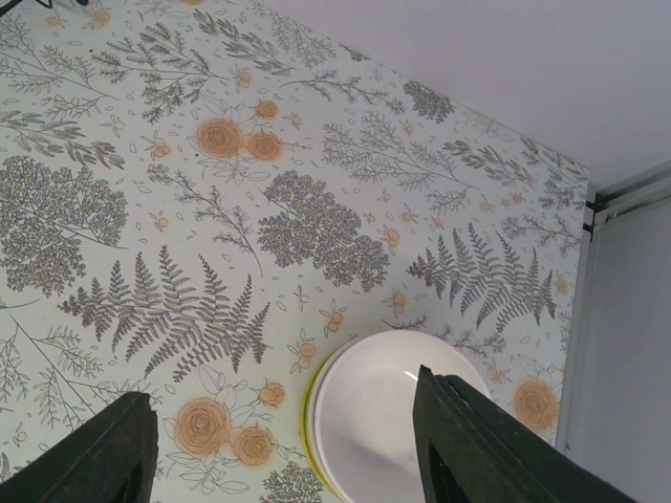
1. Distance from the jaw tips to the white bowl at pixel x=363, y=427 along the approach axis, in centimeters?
about 15 cm
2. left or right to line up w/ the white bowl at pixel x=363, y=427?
right
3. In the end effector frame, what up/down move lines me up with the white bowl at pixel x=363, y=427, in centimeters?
down: 16 cm
